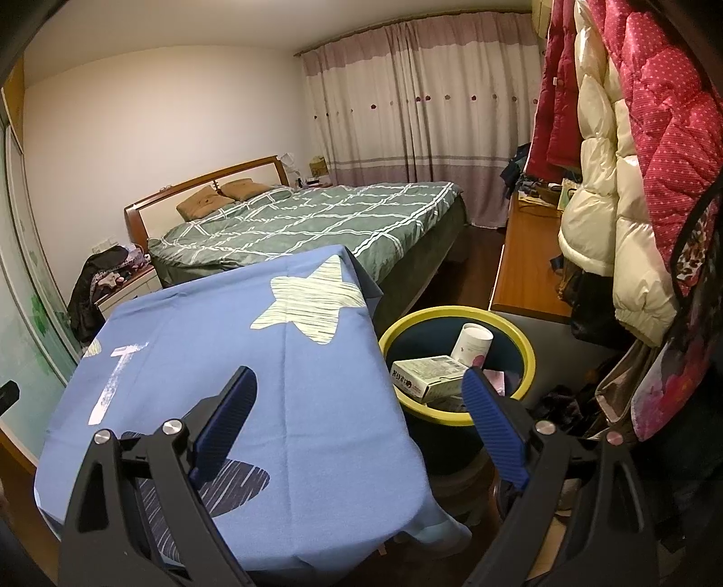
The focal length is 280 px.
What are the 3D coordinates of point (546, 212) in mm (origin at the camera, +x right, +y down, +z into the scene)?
(1101, -490, 1297)

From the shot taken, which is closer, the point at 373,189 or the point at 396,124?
the point at 373,189

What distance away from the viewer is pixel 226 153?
2461 millimetres

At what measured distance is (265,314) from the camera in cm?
44.7

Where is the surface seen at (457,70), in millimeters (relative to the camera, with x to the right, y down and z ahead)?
(1032, -2356, 2041)

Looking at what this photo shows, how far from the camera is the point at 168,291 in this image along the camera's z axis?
0.555 metres

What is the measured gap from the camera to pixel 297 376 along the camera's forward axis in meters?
0.318

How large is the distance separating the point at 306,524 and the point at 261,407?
147mm

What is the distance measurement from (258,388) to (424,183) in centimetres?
228.9

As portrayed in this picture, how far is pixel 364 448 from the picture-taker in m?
0.225

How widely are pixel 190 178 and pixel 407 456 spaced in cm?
292.8

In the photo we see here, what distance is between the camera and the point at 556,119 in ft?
1.366

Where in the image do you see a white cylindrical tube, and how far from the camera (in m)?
(472, 346), 0.412 m

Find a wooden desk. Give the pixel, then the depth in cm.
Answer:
[529, 267], 80.0 cm

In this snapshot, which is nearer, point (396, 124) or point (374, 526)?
point (374, 526)

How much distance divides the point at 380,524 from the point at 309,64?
4.228m

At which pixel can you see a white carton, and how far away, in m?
(429, 377), 0.352 m

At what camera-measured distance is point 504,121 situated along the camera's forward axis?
2.108 m

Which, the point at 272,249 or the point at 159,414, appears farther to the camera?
the point at 272,249

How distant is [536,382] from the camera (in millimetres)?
686
